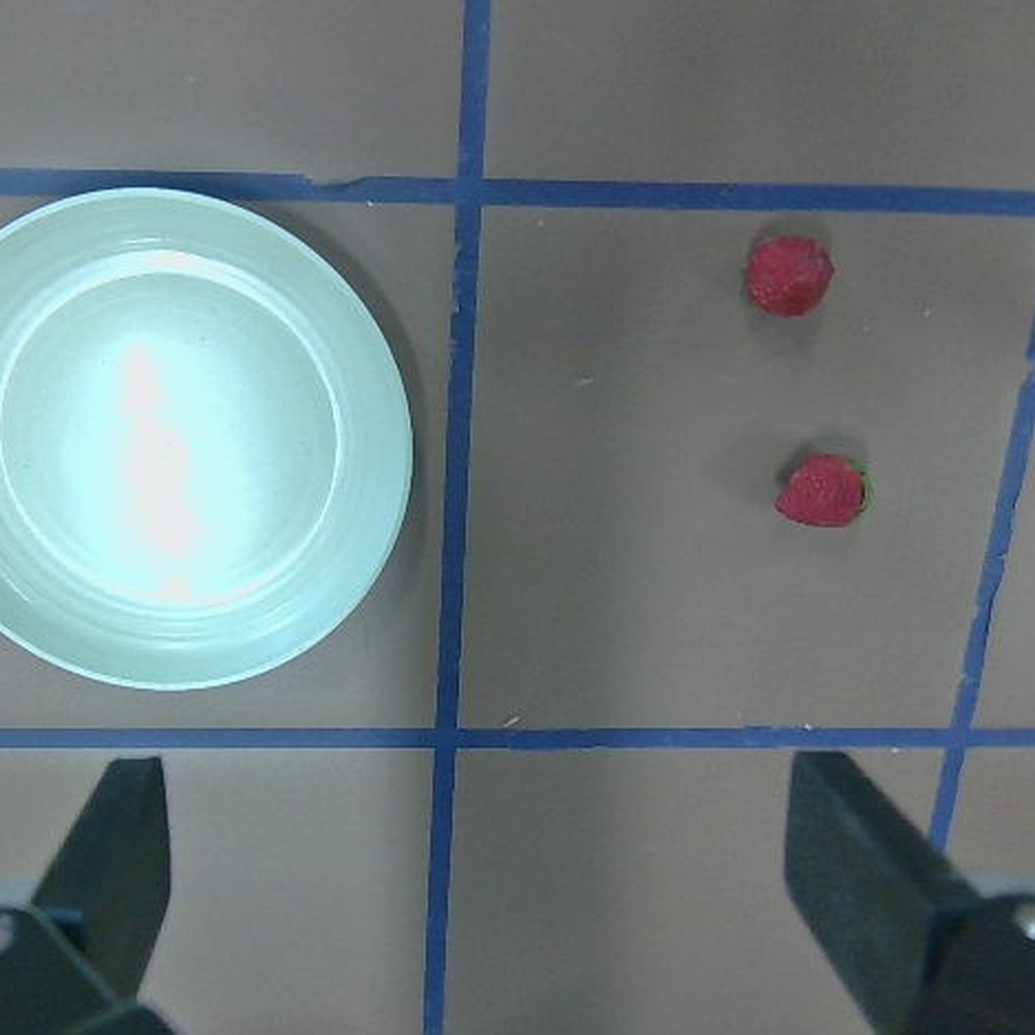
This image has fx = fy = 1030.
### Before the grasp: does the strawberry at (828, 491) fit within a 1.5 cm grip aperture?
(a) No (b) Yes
(a) No

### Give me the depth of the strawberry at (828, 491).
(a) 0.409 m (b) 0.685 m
(a) 0.409 m

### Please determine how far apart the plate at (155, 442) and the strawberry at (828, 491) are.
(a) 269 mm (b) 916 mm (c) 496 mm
(a) 269 mm

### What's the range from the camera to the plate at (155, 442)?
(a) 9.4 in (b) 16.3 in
(b) 16.3 in

